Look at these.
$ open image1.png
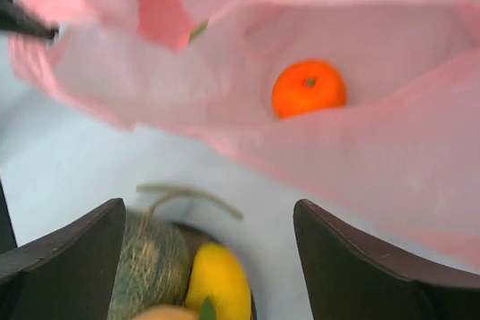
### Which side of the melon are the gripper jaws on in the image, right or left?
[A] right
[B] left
A

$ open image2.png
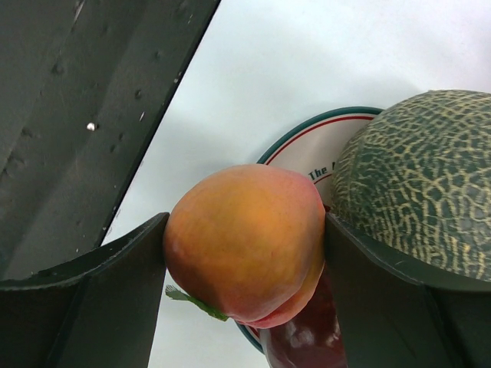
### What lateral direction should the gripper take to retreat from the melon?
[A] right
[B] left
B

